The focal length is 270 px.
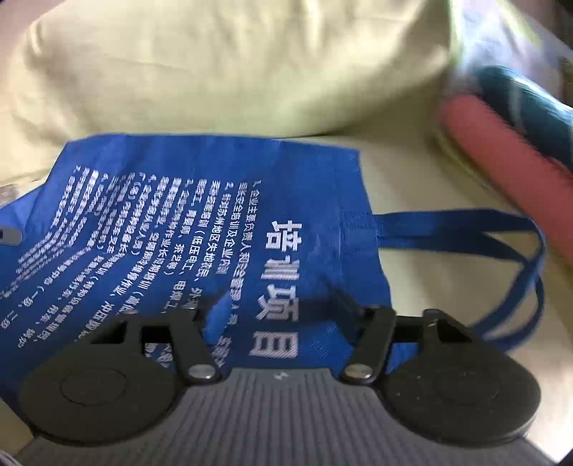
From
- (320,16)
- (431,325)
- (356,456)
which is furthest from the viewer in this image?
(320,16)

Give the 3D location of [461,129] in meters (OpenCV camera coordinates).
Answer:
(0.304, -0.187, 0.364)

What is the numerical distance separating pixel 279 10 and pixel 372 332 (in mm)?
477

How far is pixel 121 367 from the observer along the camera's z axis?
0.169 ft

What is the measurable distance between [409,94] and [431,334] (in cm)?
48.5

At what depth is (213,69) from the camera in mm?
380

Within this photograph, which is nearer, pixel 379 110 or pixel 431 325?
pixel 431 325

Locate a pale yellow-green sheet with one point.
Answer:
(401,172)

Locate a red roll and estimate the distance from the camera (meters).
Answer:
(501, 150), 0.296 meters

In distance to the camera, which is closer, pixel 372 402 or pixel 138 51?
pixel 372 402

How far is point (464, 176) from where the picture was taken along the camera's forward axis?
0.34m

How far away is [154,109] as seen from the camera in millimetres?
417

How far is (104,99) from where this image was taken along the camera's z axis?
1.291ft

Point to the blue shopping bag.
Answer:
(200,222)

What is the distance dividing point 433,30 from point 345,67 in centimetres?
19.6

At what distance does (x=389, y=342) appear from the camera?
7.1cm

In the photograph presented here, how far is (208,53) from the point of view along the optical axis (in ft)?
1.19

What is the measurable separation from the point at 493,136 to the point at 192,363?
0.47m

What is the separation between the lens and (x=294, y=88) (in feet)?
1.32

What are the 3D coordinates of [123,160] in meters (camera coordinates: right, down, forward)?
(-0.163, -0.076, 0.223)

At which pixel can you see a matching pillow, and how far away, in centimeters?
[229, 71], 38.4 centimeters
